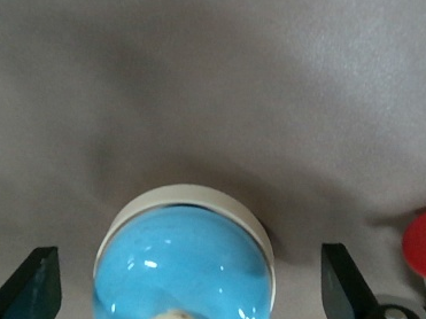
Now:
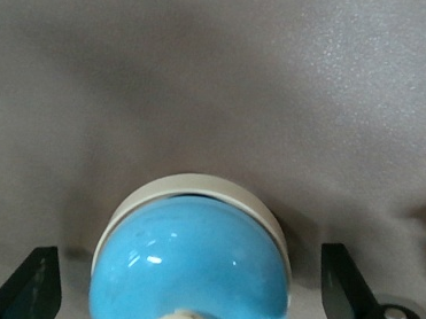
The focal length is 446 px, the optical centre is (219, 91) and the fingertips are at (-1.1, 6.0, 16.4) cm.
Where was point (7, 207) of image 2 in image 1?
[17, 201]
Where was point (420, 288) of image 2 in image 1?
[395, 291]
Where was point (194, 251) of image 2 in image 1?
[186, 256]
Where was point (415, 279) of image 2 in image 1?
[389, 282]
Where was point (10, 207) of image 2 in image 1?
[21, 201]
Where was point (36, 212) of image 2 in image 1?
[45, 206]
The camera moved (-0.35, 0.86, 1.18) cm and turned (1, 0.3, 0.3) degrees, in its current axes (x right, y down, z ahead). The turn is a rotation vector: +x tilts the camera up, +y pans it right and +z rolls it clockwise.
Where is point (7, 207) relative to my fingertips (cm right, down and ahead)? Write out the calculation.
Match in image 1: (17, 201)
Lens distortion: small
With the camera's turn undone = (17, 201) rotated by (-1, -0.3, -0.3) degrees = (14, 211)
Shift in x = 14 - 7 = 7 px, too small to triangulate
Depth by eye: about 14.6 cm
Right of the camera = (x - centre x) * depth / focal length = (7 - 219) * 14.6 / 446 = -6.9 cm
Down from the camera = (y - centre y) * depth / focal length = (207 - 91) * 14.6 / 446 = 3.8 cm
Offset = (right, down, depth) - fingertips = (-6.9, 3.8, 14.6) - (-1.1, 6.0, 16.4) = (-5.8, -2.2, -1.8) cm
Is that point where the fingertips would close? no
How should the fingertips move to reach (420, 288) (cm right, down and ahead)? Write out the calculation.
Match in image 1: (395, 291)
Lens distortion: small
With the camera's turn undone = (395, 291) rotated by (-1, -0.3, -0.3) degrees = (395, 299)
Shift in x = 395 - 420 = -25 px
Pixels from centre = 395 - 219 = 176 px
Depth = (focal length * move right - pixels from centre * move ahead) / shift = (446 * (-0.35) - 176 * 1.18) / (-25) = (-156.1 - 207.68) / (-25) = -363.78 / (-25) = 14.6 cm
Right of the camera = (x - centre x) * depth / focal length = (420 - 219) * 14.6 / 446 = 6.6 cm
Down from the camera = (y - centre y) * depth / focal length = (288 - 91) * 14.6 / 446 = 6.4 cm
Offset = (right, down, depth) - fingertips = (6.6, 6.4, 14.6) - (-1.1, 6.0, 16.4) = (7.7, 0.4, -1.8) cm
Is that point where the fingertips would close? no
